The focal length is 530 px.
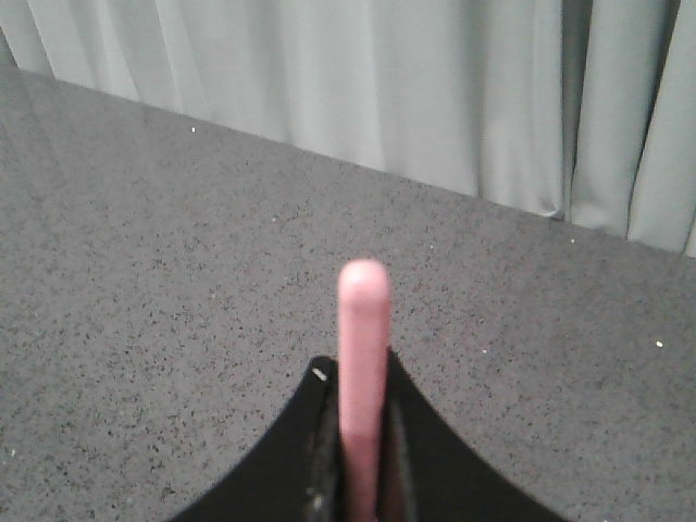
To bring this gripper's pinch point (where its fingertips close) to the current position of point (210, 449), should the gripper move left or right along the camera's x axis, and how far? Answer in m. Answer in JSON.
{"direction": "left", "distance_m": 0.091}

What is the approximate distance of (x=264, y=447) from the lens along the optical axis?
0.078 metres

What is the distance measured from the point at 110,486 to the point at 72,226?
1.004 ft

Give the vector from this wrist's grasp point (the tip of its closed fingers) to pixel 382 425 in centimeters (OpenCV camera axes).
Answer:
(0.4, 0.0, -2.1)

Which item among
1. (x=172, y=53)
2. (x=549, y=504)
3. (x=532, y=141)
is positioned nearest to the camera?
(x=549, y=504)

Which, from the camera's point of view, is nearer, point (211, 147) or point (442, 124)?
point (442, 124)

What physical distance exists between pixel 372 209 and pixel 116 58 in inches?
18.52

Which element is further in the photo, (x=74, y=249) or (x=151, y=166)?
(x=151, y=166)

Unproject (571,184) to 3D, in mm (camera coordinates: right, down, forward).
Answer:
(217, -61, 516)

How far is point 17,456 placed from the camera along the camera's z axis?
1.159 ft

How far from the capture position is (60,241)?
0.533 metres

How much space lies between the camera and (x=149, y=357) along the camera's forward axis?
1.365 feet

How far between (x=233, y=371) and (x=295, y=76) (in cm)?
36.8

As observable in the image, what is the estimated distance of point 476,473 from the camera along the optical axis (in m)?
0.071

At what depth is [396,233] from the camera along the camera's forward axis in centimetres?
53.2

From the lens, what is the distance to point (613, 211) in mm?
508

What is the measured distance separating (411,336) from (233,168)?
1.075 feet

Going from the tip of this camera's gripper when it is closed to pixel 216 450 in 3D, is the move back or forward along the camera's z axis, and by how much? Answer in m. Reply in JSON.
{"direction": "forward", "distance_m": 0.236}

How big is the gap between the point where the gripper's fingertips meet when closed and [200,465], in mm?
269

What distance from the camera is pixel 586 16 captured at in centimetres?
43.2

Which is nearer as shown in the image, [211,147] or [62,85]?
[211,147]

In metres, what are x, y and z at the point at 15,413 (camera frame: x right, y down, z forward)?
(-0.231, 0.116, 0.379)

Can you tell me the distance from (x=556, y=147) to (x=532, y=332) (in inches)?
6.97

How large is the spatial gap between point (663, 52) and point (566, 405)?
28.2 cm

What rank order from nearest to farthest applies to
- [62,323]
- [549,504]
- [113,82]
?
[549,504] → [62,323] → [113,82]

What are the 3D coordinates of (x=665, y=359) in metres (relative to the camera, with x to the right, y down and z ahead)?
(0.239, 0.083, 0.403)

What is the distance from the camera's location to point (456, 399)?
0.378 m
